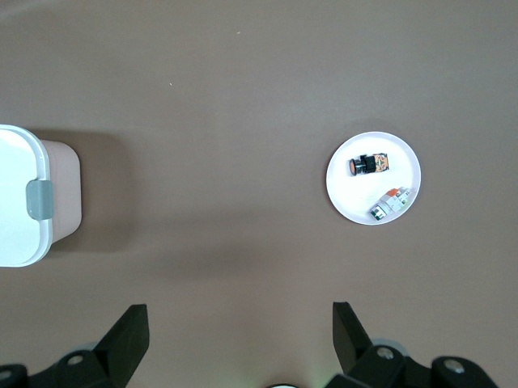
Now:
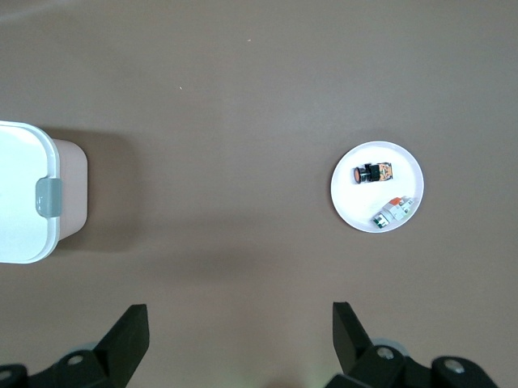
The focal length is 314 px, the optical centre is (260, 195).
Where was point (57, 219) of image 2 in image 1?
[49, 221]
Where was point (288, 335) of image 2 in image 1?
[288, 331]
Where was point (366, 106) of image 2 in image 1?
[360, 96]
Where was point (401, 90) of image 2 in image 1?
[395, 79]
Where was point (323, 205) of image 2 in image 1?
[319, 199]
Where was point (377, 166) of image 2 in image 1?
[373, 157]
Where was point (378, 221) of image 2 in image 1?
[375, 213]
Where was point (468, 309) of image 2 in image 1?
[469, 299]
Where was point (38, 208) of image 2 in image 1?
[29, 211]
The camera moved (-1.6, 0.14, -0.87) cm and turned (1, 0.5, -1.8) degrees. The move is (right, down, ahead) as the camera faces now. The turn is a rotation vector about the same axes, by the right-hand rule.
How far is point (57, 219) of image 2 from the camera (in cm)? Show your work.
Same point in image 1: (49, 221)
Lens distortion: small
Without the rotation = (49, 221) rotated by (-1, -0.5, 1.8) degrees = (44, 220)
Disparity in x = 44 - 57 = -13 px
Pixels from centre = 44 - 260 = -216 px
Depth = (focal length · move right - pixels from centre · move ahead) / disparity = (314 · (-1.6) - (-216) · (-0.87)) / (-13) = (-502.4 - 187.92) / (-13) = -690.32 / (-13) = 53.1 cm
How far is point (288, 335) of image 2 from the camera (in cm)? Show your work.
Same point in image 1: (288, 331)
Lens distortion: small
Without the rotation = (288, 331) rotated by (-1, -0.5, 1.8) degrees = (281, 338)
Disparity in x = 281 - 288 = -7 px, too small to triangulate
Depth ≈ 68.7 cm
